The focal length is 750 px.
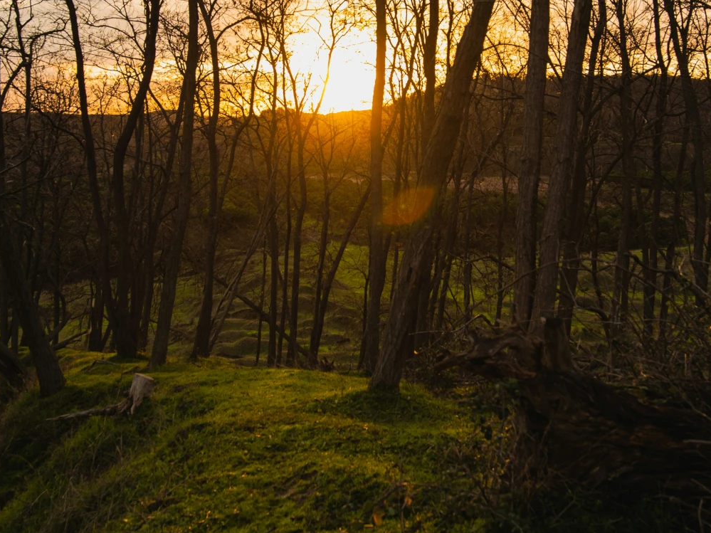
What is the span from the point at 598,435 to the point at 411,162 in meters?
14.6

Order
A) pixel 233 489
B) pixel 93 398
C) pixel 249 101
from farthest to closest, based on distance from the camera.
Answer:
pixel 249 101 → pixel 93 398 → pixel 233 489

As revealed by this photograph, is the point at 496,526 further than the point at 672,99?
No

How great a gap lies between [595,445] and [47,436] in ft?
25.9

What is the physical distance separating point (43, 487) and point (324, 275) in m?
17.1

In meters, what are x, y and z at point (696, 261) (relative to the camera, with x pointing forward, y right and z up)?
(4.60, 2.09, 0.05)

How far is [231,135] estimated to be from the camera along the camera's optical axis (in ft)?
83.2

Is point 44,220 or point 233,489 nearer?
point 233,489

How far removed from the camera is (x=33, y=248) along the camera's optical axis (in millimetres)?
17806

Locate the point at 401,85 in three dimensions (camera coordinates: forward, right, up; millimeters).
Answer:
(19503, 1218, 4861)

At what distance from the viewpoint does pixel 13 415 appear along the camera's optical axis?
11.0 meters

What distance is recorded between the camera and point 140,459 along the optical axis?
7431mm

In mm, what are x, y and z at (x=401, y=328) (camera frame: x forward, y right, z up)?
(6935, 424, -521)

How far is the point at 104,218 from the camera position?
1639 centimetres

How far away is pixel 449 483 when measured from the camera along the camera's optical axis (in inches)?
184

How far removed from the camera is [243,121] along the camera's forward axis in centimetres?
2016

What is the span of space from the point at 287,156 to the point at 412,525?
20127mm

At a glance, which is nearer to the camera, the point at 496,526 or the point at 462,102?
the point at 496,526

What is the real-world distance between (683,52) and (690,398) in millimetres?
11250

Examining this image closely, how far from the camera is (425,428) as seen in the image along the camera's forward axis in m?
6.36

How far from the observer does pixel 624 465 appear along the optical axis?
3.79 meters

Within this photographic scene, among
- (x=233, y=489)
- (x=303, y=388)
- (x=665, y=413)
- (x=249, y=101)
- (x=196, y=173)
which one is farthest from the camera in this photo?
(x=196, y=173)

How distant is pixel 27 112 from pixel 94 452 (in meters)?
9.16
